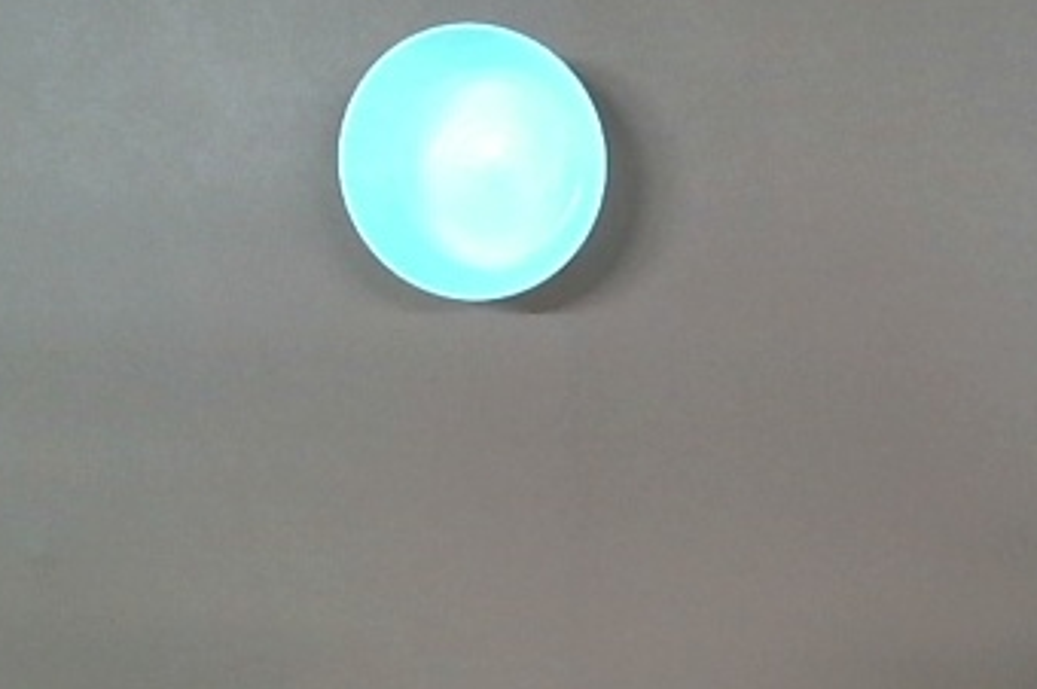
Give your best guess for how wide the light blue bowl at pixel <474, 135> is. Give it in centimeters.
11.9 centimeters

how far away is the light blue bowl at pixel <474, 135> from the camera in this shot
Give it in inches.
21.7 inches

